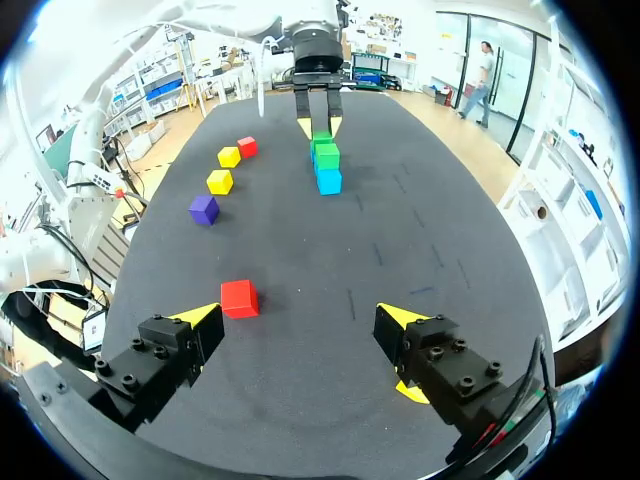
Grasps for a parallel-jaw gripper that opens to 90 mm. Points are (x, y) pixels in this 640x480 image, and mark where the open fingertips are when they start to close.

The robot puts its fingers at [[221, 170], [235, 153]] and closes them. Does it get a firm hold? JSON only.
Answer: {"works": true}

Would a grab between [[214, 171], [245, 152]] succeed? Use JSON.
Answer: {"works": false, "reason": "blocked"}

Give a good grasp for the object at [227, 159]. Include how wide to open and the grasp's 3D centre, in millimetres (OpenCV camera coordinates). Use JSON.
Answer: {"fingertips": [[214, 161], [247, 161]], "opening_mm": 76, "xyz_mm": [-147, -139, 375]}

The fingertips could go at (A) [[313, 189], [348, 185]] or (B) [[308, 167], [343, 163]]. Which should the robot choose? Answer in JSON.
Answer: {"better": "B", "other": "misses"}

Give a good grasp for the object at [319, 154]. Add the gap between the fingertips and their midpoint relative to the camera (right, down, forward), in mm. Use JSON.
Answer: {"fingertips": [[310, 170], [344, 168]], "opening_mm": 52, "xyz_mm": [32, -94, 303]}

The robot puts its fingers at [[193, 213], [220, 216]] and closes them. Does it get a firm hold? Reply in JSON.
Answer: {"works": true}

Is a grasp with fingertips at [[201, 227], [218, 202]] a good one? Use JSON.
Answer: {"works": true}

